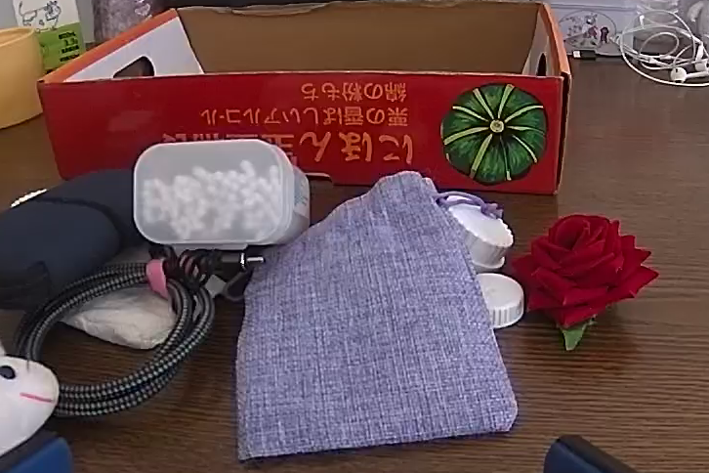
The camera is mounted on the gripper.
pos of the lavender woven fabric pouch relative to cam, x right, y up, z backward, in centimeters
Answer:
(2.1, -2.7, -26.9)
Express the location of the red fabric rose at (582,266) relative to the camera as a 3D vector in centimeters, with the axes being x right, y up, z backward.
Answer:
(11.1, 0.1, -28.2)
